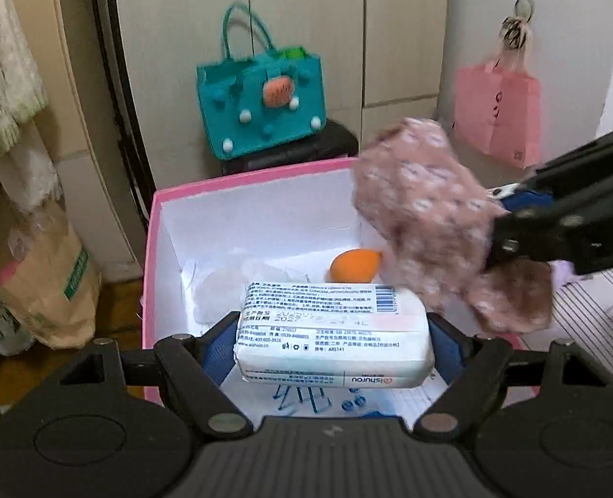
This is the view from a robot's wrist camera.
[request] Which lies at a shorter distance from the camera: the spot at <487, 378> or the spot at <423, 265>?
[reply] spot at <487, 378>
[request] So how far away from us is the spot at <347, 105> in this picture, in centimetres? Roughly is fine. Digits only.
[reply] 108
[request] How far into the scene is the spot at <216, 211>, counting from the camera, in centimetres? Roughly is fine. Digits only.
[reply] 33
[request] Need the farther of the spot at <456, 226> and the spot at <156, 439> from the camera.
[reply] spot at <456, 226>
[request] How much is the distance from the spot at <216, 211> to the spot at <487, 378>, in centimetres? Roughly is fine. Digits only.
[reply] 29
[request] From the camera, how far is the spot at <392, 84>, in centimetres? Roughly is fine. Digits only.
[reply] 110
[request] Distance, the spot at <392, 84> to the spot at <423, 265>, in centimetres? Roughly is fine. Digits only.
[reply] 114
